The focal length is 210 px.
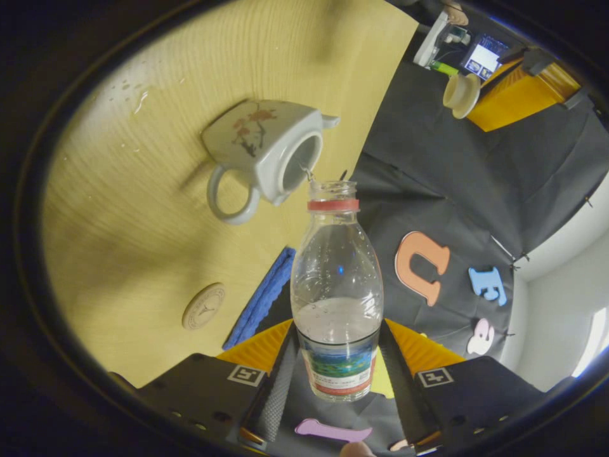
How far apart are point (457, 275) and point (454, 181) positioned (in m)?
0.574

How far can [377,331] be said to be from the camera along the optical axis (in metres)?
0.104

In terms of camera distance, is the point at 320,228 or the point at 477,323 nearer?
the point at 320,228

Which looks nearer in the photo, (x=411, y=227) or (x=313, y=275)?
(x=313, y=275)

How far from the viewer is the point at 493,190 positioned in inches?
26.72

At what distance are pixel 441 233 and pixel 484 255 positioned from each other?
433 mm

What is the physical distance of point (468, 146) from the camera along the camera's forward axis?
658 millimetres

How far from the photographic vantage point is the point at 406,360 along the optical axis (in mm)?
71

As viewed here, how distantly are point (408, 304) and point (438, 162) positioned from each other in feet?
2.599

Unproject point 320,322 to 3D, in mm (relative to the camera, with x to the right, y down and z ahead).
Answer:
(7, 58, 100)

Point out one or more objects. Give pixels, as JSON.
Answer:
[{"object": "water bottle", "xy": [336, 299]}, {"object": "open teapot", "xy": [262, 156]}, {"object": "table", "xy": [125, 241]}, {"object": "teapot lid", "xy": [461, 96]}]

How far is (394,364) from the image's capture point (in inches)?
3.02

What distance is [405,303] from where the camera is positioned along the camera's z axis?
0.672 metres

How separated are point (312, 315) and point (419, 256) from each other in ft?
2.802

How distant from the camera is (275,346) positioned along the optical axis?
0.098 metres

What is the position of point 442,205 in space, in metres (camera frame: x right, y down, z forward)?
(0.781, -0.160, 0.960)

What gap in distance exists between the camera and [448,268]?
2.586 ft

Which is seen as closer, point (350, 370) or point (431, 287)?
point (350, 370)
